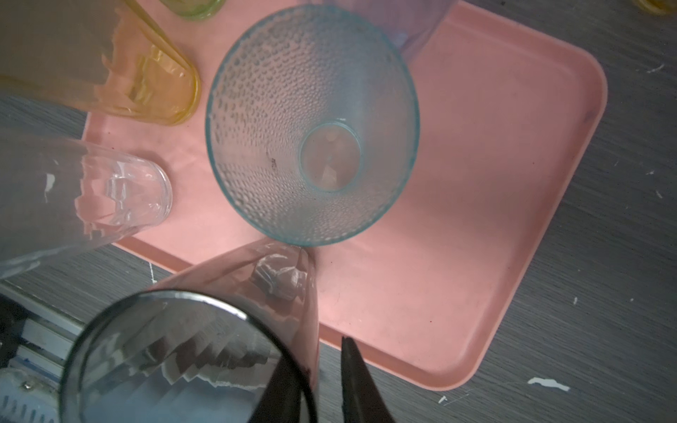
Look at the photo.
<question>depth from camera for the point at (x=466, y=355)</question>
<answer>approximately 0.201 metres</answer>
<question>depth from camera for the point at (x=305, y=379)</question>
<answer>approximately 0.071 metres</answer>
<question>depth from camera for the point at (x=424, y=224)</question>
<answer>approximately 0.196 metres</answer>
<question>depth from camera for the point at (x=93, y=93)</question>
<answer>approximately 0.125 metres</answer>
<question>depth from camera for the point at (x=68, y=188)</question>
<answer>approximately 0.126 metres</answer>
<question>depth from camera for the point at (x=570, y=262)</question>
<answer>approximately 0.193 metres</answer>
